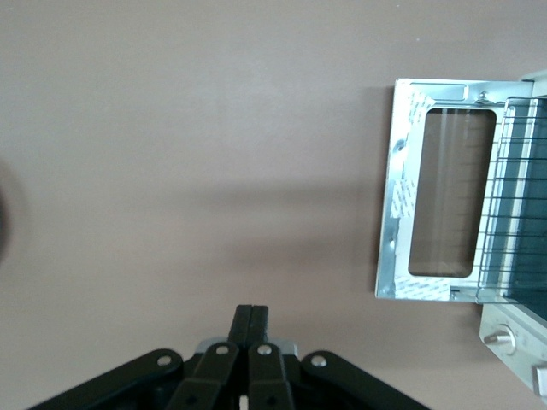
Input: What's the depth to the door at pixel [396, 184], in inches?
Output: 16.7 in.
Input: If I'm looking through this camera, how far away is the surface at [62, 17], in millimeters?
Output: 413 mm.
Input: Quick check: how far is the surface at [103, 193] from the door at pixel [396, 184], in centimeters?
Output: 39.6 cm.
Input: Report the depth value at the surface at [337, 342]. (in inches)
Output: 19.8 in.
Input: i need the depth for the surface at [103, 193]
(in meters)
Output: 0.456 m.
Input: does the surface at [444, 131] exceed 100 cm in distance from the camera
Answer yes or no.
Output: No.
